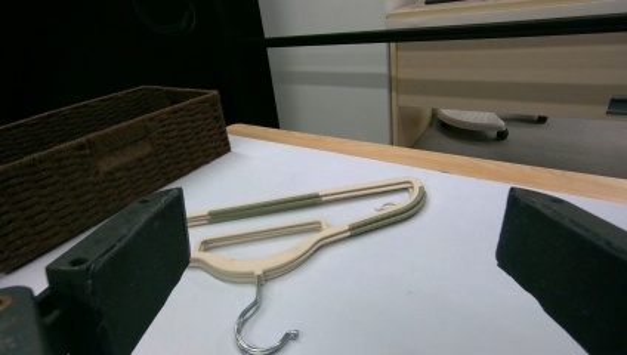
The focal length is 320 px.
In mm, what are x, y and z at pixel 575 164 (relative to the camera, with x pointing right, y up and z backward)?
(1207, 56, -1463)

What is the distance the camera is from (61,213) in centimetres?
42.0

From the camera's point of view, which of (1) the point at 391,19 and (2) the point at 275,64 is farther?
(2) the point at 275,64

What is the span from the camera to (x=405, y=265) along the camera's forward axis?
0.319 metres

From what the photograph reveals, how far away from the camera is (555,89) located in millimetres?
1184

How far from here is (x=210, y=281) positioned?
0.337m

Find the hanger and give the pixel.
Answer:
[296, 227]

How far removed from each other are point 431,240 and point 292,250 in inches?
5.87

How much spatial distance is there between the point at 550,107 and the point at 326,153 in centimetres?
112.5

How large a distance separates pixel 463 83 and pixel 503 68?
0.157 m

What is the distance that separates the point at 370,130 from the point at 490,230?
4.561ft

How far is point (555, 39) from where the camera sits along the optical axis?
1114 mm

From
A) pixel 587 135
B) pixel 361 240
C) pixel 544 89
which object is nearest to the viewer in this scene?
pixel 361 240

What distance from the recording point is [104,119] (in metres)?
0.663

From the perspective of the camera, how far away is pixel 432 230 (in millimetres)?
357

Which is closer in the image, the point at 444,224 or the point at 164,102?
the point at 444,224

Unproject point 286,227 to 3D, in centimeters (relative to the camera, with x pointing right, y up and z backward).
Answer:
(-3.2, -6.0, -38.4)

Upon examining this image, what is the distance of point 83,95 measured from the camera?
1056 millimetres

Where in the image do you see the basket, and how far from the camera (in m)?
(110, 148), 0.451 m
